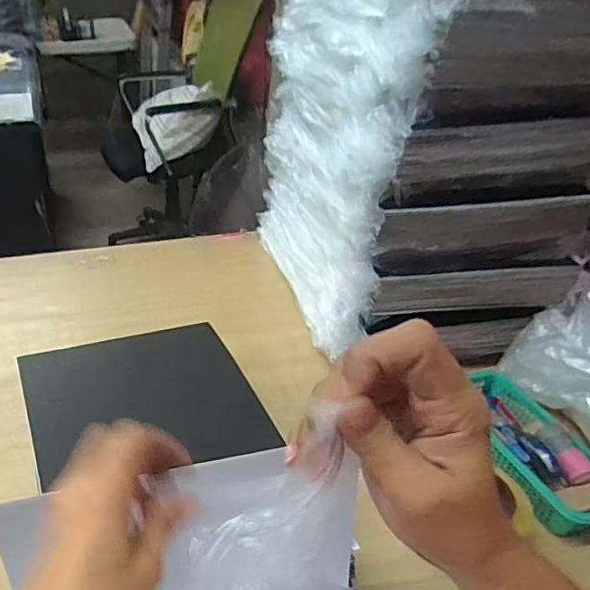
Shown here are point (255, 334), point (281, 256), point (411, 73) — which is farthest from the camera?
point (281, 256)

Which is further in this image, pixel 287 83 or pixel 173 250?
pixel 173 250

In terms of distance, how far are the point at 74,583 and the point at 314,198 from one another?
691mm

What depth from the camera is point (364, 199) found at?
696 mm

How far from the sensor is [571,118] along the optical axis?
0.705 meters

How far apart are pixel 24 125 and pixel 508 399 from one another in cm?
230.1

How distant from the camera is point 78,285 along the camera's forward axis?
983 mm

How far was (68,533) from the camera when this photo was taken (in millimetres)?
231

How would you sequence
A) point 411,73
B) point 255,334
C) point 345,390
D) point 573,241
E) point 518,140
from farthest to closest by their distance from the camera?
point 255,334 → point 573,241 → point 518,140 → point 411,73 → point 345,390

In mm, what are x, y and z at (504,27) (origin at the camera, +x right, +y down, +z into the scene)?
(195, -250, 681)

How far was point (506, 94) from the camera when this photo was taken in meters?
0.693

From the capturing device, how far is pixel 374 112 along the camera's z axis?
67.1 cm

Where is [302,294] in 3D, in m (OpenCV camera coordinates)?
(0.006, 0.006, 0.953)

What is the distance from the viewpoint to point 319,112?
0.837 meters

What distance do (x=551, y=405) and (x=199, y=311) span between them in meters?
0.526

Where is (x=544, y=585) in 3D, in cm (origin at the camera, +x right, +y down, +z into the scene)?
(11.3, 13.4, 26.0)

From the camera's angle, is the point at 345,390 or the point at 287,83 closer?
the point at 345,390

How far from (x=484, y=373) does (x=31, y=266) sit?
2.608ft

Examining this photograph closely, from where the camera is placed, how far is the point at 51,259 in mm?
1047

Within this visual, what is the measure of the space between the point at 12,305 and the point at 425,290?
667 millimetres

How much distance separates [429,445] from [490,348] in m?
0.643

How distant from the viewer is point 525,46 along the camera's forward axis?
678 mm
